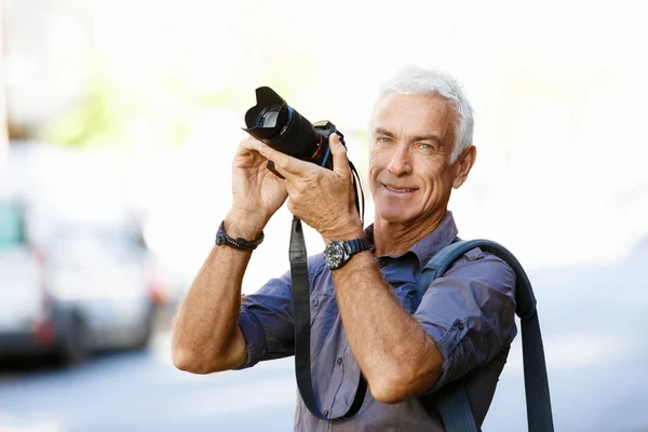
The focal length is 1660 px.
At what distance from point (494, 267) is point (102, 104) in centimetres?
2725

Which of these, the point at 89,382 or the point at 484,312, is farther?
the point at 89,382

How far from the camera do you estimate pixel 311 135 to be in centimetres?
335

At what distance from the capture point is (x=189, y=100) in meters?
30.8

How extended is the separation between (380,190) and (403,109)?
0.22 metres

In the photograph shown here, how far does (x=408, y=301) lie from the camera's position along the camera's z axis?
141 inches

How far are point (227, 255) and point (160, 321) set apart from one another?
14088mm

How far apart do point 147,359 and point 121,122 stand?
563 inches

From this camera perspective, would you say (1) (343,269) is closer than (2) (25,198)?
Yes

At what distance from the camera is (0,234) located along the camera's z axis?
48.2ft

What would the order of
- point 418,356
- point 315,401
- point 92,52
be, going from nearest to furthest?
point 418,356
point 315,401
point 92,52

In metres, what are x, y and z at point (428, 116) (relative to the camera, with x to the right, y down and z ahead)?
(0.24, -0.23, 3.79)

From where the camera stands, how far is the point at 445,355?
3132mm

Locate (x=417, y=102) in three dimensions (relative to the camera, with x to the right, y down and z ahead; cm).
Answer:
(21, -26, 381)

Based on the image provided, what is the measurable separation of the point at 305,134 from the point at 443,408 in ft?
2.03

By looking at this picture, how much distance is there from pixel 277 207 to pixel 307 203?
507 millimetres

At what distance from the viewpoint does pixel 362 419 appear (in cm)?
342

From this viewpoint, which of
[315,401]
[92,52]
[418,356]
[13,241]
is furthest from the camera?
[92,52]

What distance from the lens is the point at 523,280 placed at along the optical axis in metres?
3.56

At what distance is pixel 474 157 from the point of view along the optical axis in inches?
163

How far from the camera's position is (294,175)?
10.7 feet

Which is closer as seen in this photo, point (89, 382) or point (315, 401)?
point (315, 401)

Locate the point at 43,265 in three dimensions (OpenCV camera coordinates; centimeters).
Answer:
(-245, 43, 1448)
